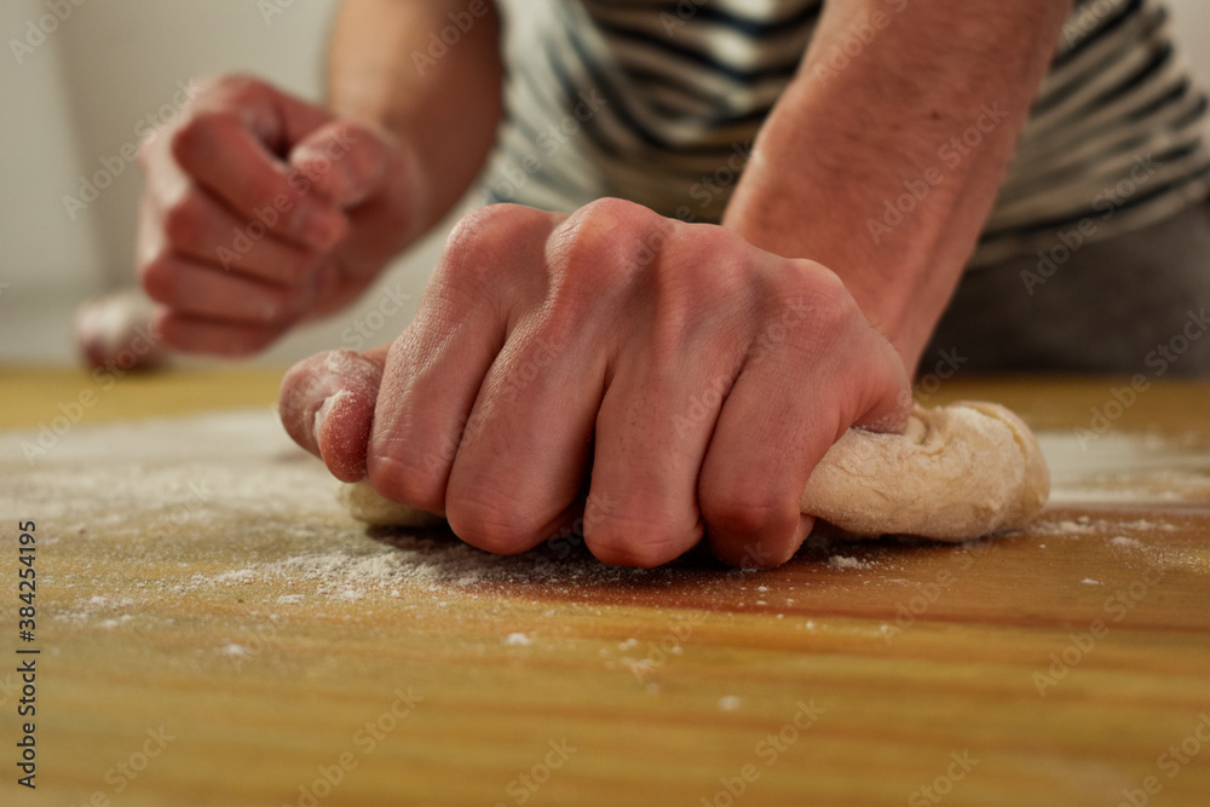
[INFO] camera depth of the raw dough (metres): 0.24
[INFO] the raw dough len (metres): 0.12
